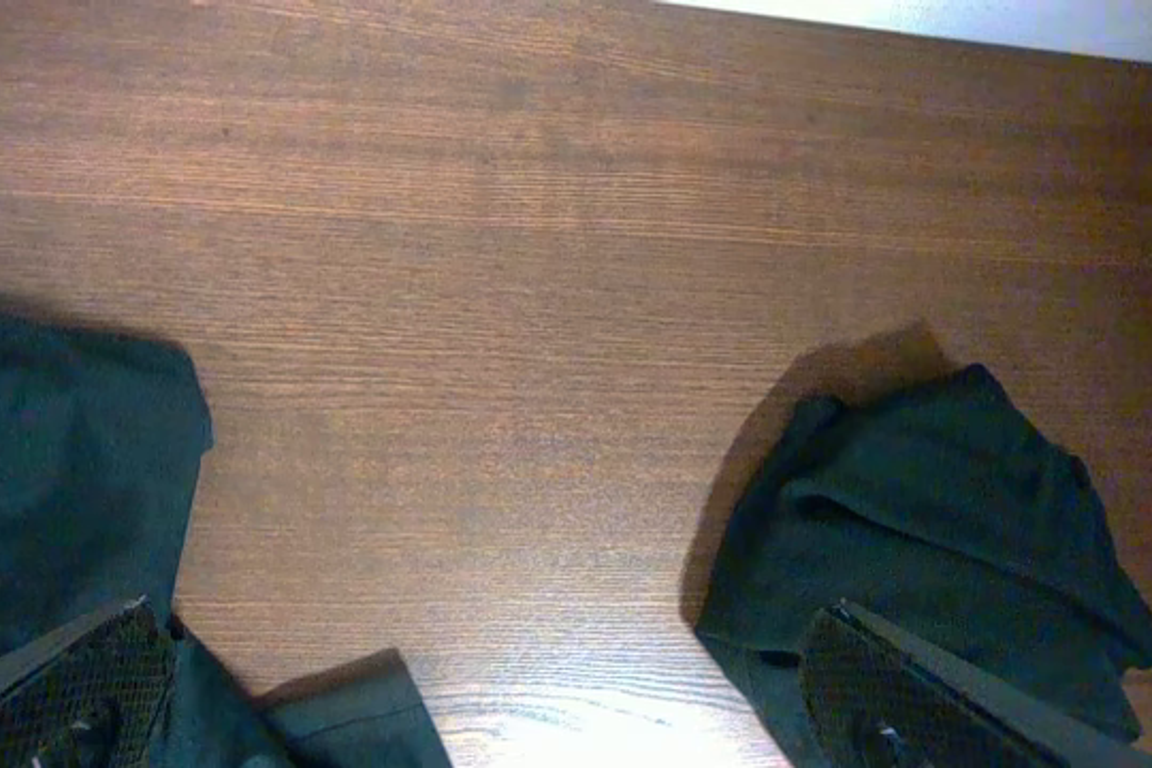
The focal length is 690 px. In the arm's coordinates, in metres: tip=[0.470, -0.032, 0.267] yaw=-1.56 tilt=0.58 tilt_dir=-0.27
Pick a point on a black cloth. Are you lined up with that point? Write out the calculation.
Black cloth: pixel (9, 434)
Where the gripper would land: (392, 514)
Offset right in the image ≈ -0.184 m
Offset up in the image ≈ 0.039 m
Image right, in the arm's axes = (cos(yaw), sin(yaw)) = (cos(-1.56), sin(-1.56)) = (0.011, -1.000)
Image up, in the arm's axes = (-sin(yaw), cos(yaw)) = (1.000, 0.011)
Move = offset right × image right + offset up × image up = -0.184 × (0.011, -1.000) + 0.039 × (1.000, 0.011) = (0.037, 0.184) m
Goal = tip + move = (0.470, -0.032) + (0.037, 0.184) = (0.507, 0.152) m
Length of the move = √(0.037² + 0.184²) = 0.188 m
Lined up (within 0.02 m)? 0.188 ≥ 0.02, so no
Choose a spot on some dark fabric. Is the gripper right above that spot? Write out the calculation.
Dark fabric: pixel (920, 513)
Where the gripper would land: (392, 514)
Offset right in the image ≈ 0.272 m
Offset up in the image ≈ 0.001 m
Image right, in the arm's axes = (cos(yaw), sin(yaw)) = (cos(-1.56), sin(-1.56)) = (0.011, -1.000)
Image up, in the arm's axes = (-sin(yaw), cos(yaw)) = (1.000, 0.011)
Move = offset right × image right + offset up × image up = 0.272 × (0.011, -1.000) + 0.001 × (1.000, 0.011) = (0.004, -0.272) m
Goal = tip + move = (0.470, -0.032) + (0.004, -0.272) = (0.474, -0.304) m
Length of the move = √(0.004² + (-0.272)²) = 0.272 m
Lined up (within 0.02 m)? 0.272 ≥ 0.02, so no
